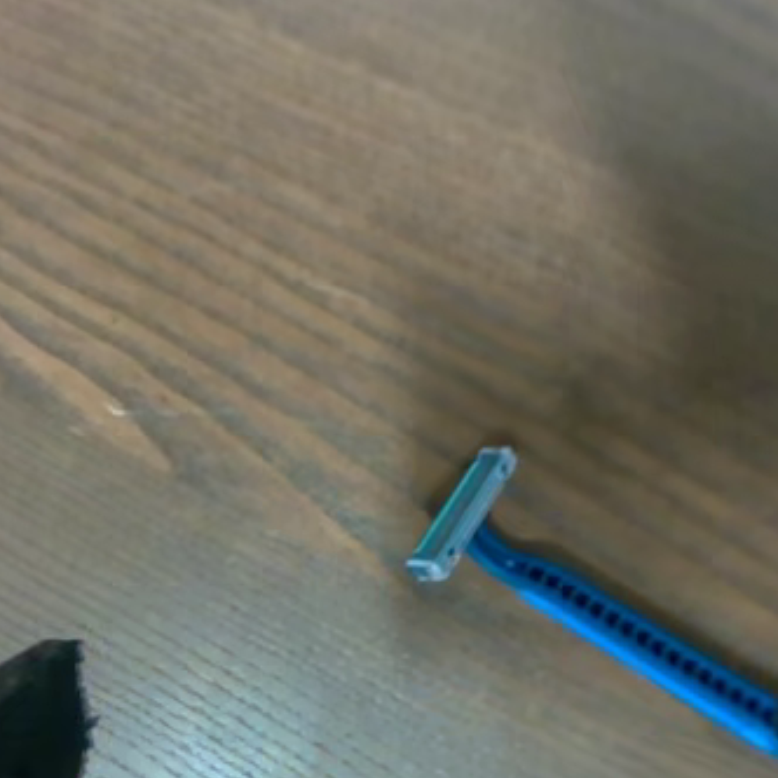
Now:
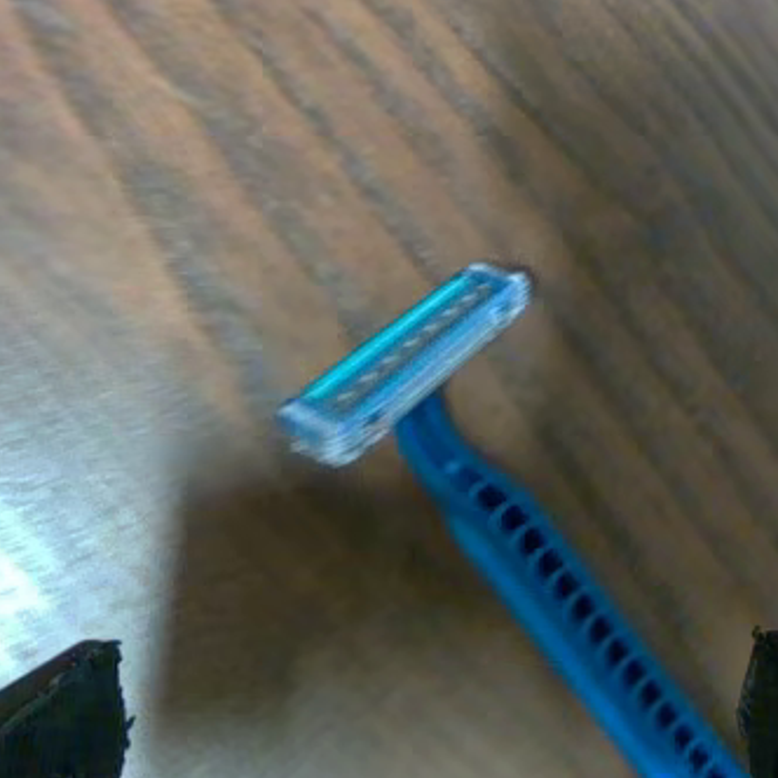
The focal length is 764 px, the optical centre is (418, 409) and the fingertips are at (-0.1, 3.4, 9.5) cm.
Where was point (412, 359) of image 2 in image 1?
[462, 512]
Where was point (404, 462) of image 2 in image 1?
[481, 569]
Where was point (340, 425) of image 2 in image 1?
[436, 560]
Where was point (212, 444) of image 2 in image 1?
[379, 596]
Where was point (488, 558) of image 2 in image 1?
[549, 607]
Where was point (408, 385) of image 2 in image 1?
[464, 527]
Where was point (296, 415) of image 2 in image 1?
[414, 564]
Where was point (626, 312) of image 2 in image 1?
[578, 442]
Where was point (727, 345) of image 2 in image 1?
[646, 437]
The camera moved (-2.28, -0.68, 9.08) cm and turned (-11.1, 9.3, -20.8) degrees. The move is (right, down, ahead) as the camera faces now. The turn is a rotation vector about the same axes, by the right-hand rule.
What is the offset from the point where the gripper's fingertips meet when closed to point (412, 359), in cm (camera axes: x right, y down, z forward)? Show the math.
Same point in image 1: (462, 512)
Lens distortion: small
Corrected for the turn = (462, 512) rotated by (11.1, -9.3, 20.8) degrees = (327, 353)
Parallax in x = 327 - 412 = -85 px
Pixels from centre = 327 - 418 = -91 px
Depth = (focal length * move right - pixels from centre * move ahead) / parallax = (764 * (-2.28) - (-91) * 9.08) / (-85) = (-1741.92 - (-826.28)) / (-85) = -915.64 / (-85) = 10.8 cm
Right of the camera = (x - centre x) * depth / focal length = (412 - 418) * 10.8 / 764 = -0.1 cm
Down from the camera = (y - centre y) * depth / focal length = (359 - 409) * 10.8 / 764 = -0.7 cm
Offset = (right, down, depth) - fingertips = (-0.1, -0.7, 10.8) - (-0.1, 3.4, 9.5) = (0.0, -4.1, 1.3) cm
Between the fingers? no
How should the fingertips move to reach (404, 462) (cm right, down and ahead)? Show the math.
Same point in image 1: (481, 569)
Lens distortion: small
Corrected for the turn = (481, 569) rotated by (11.1, -9.3, 20.8) degrees = (325, 411)
Parallax in x = 325 - 404 = -79 px
Pixels from centre = 325 - 418 = -93 px
Depth = (focal length * move right - pixels from centre * move ahead) / parallax = (764 * (-2.28) - (-93) * 9.08) / (-79) = (-1741.92 - (-844.44)) / (-79) = -897.48 / (-79) = 11.4 cm
Right of the camera = (x - centre x) * depth / focal length = (404 - 418) * 11.4 / 764 = -0.2 cm
Down from the camera = (y - centre y) * depth / focal length = (462 - 409) * 11.4 / 764 = 0.8 cm
Offset = (right, down, depth) - fingertips = (-0.2, 0.8, 11.4) - (-0.1, 3.4, 9.5) = (-0.1, -2.6, 1.9) cm
Between the fingers? no
